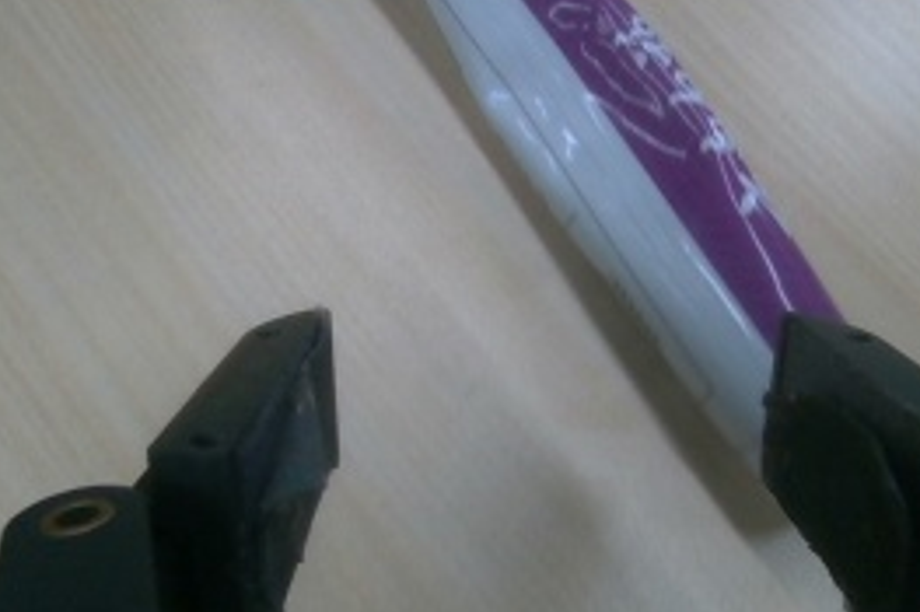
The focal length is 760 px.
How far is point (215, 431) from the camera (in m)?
0.07
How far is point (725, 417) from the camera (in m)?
0.14
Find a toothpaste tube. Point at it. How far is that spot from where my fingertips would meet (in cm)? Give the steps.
Where the fingertips would meet: at (541, 355), depth ~ 11.2 cm
Toothpaste tube: at (603, 120), depth ~ 15.4 cm
Forward = object depth - fingertip depth = 15.4 - 11.2 = 4.2 cm
Right of the fingertips ~ 1.6 cm
Down from the fingertips ~ -4.5 cm
Distance = sqrt(forward**2 + right**2 + down**2) = sqrt(4.2**2 + 1.6**2 + (-4.5)**2) = 6.4 cm
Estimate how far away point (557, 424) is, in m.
0.15
